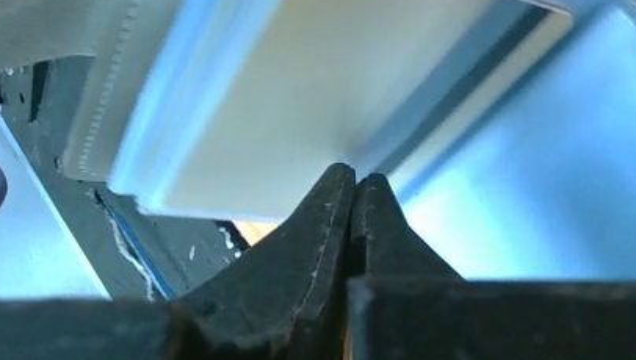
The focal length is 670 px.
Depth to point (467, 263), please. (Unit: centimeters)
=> 16.6
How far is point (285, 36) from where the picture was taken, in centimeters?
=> 11.6
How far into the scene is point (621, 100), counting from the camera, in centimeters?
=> 12.3
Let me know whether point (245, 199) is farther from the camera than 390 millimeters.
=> No
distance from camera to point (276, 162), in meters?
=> 0.149
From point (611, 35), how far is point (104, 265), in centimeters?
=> 30.0
